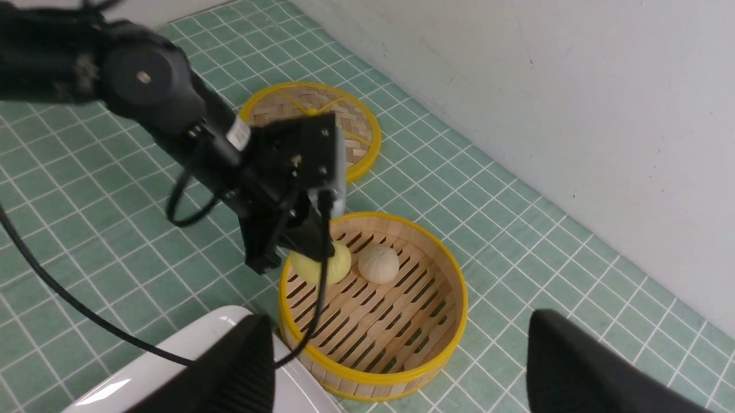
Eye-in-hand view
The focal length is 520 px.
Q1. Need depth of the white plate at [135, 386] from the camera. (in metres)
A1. Its depth is about 0.550 m.

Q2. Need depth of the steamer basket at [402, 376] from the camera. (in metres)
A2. Its depth is about 0.550 m.

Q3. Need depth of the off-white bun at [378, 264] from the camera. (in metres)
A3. Its depth is about 0.635 m.

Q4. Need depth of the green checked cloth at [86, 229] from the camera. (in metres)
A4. Its depth is about 0.666 m.

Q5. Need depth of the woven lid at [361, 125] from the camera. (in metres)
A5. Its depth is about 0.838 m.

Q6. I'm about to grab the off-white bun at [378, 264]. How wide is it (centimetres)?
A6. Something like 5.1 cm.

